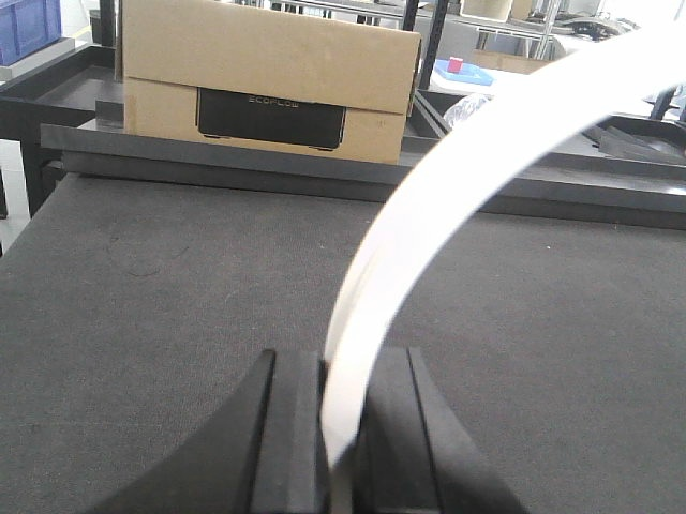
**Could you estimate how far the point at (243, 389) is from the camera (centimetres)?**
about 9.4cm

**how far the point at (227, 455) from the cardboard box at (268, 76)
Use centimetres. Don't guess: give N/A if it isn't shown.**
about 81.8cm

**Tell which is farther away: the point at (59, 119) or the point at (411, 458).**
the point at (59, 119)

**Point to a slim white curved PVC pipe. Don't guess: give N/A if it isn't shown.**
(450, 182)

